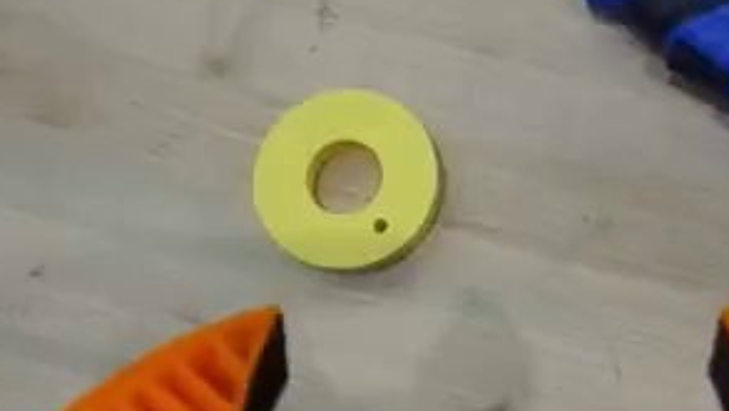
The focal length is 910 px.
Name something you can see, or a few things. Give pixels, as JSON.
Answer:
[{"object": "flat yellow ring", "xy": [344, 175]}]

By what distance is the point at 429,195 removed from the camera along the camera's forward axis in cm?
42.8

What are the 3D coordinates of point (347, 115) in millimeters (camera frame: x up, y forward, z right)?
(43, 447, -8)

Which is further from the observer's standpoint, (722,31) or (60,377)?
(60,377)

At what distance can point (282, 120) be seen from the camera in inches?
17.81

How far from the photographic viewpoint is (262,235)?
0.456m

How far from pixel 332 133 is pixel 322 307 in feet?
0.275

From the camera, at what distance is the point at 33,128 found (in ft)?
1.628

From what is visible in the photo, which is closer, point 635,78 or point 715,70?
point 715,70

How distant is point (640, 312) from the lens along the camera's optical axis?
1.344 ft

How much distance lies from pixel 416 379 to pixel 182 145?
6.65 inches

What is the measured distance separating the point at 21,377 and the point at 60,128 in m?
0.128

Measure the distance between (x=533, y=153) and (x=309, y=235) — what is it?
11.5cm

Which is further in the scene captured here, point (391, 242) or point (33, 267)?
point (33, 267)

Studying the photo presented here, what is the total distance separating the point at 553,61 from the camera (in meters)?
0.451

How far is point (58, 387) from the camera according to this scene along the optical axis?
0.456 metres

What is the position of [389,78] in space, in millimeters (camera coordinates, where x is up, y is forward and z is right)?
(63, 466, 13)

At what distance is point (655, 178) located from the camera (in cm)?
42.5
